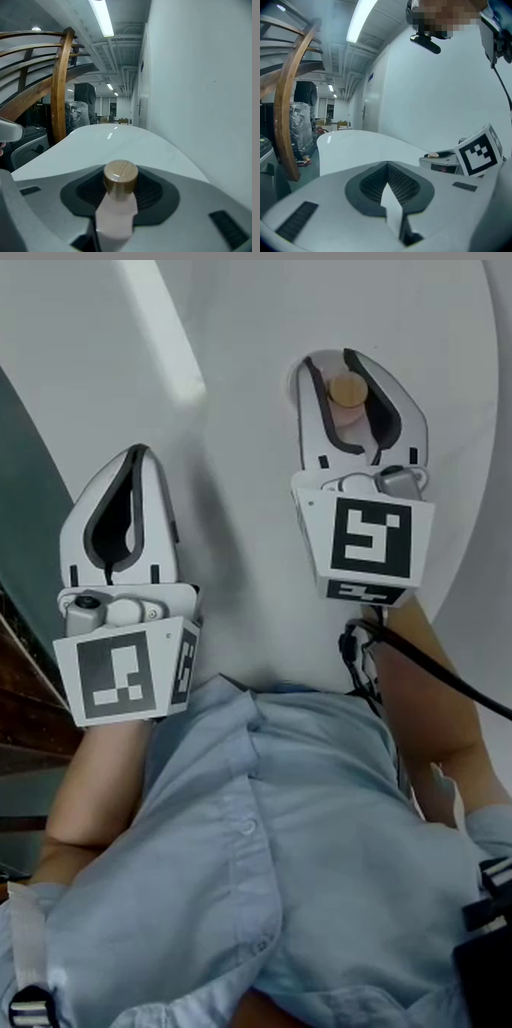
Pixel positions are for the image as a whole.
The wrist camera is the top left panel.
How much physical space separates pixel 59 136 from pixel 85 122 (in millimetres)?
734

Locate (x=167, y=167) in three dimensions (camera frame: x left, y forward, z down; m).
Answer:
(-0.098, 0.170, 0.097)

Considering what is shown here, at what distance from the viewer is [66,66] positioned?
2.733 feet

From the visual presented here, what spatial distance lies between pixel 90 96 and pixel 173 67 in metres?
2.220

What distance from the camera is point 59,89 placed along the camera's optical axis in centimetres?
80.2

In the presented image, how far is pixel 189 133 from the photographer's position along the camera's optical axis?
9.94 inches

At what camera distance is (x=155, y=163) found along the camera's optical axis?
0.624 ft

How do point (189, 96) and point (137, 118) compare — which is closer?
point (189, 96)

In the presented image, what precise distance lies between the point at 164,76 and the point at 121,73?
8.088ft

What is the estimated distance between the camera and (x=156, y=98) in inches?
24.66

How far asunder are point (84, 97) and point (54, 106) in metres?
1.262

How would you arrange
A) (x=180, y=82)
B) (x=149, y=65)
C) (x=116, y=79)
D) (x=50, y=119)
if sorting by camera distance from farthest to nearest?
(x=116, y=79), (x=50, y=119), (x=149, y=65), (x=180, y=82)

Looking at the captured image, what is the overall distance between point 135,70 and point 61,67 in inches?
76.97

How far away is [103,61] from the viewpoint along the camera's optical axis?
2005 mm

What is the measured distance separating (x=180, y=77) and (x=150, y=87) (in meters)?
0.507

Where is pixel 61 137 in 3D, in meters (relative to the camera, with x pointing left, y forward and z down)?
(0.875, 0.922, 0.154)

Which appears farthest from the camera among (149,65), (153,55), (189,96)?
(149,65)

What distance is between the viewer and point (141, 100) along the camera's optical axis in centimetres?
144.9

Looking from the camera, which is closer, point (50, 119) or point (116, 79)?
point (50, 119)

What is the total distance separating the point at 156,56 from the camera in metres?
0.558

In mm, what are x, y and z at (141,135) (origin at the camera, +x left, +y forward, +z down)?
(-94, 487, 55)

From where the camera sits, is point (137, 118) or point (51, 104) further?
point (137, 118)

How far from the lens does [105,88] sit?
333.3cm
